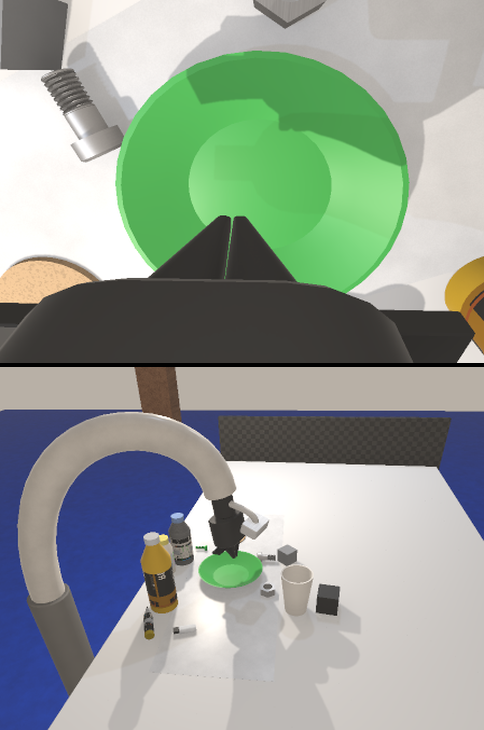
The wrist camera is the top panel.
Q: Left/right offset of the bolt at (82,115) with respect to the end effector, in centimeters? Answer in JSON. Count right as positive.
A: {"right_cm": -7.9}
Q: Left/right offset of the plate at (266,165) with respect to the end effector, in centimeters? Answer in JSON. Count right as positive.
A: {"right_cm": 1.6}
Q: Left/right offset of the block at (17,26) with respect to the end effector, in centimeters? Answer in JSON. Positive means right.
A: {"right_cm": -9.3}
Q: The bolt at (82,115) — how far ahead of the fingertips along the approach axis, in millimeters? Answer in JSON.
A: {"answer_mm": 39}
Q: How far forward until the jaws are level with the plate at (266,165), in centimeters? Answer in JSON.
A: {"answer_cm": 4.7}
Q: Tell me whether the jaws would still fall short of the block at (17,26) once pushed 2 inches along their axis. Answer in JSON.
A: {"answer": false}
